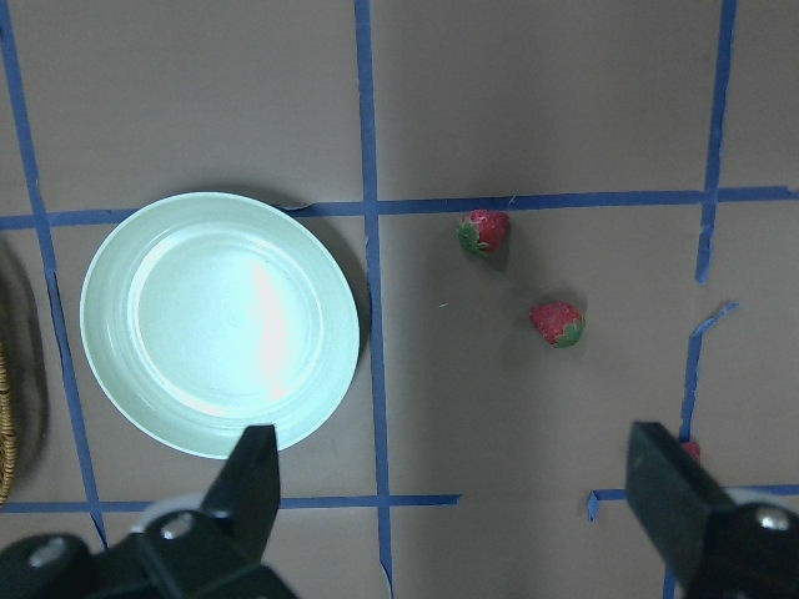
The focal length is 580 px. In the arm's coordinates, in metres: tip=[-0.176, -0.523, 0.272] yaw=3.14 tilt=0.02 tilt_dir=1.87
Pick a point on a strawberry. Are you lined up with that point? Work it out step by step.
Strawberry: at (483, 230)
Spot straight below the gripper: (431, 266)
Gap right in the picture ~ 0.035 m
Gap up in the picture ~ 0.030 m
Picture right, in the arm's axes = (cos(yaw), sin(yaw)) = (cos(3.14), sin(3.14)) = (-1.000, 0.002)
Picture up, in the arm's axes = (-sin(yaw), cos(yaw)) = (-0.002, -1.000)
Move = gap right * picture right + gap up * picture up = 0.035 * (-1.000, 0.002) + 0.030 * (-0.002, -1.000) = (-0.035, -0.030) m
New position = tip + move = (-0.176, -0.523) + (-0.035, -0.030) = (-0.211, -0.553) m
Length of the move = sqrt((-0.035)**2 + (-0.030)**2) = 0.046 m
Lined up (within 0.02 m)? 0.046 >= 0.02, so no
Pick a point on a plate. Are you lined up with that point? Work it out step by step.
Plate: at (220, 317)
Spot straight below the gripper: (431, 266)
Gap right in the picture ~ -0.154 m
Gap up in the picture ~ -0.034 m
Picture right, in the arm's axes = (cos(yaw), sin(yaw)) = (cos(3.14), sin(3.14)) = (-1.000, 0.002)
Picture up, in the arm's axes = (-sin(yaw), cos(yaw)) = (-0.002, -1.000)
Move = gap right * picture right + gap up * picture up = -0.154 * (-1.000, 0.002) + (-0.034) * (-0.002, -1.000) = (0.154, 0.034) m
New position = tip + move = (-0.176, -0.523) + (0.154, 0.034) = (-0.022, -0.489) m
Length of the move = sqrt(0.154**2 + 0.034**2) = 0.158 m
Lined up (within 0.02 m)? 0.158 >= 0.02, so no
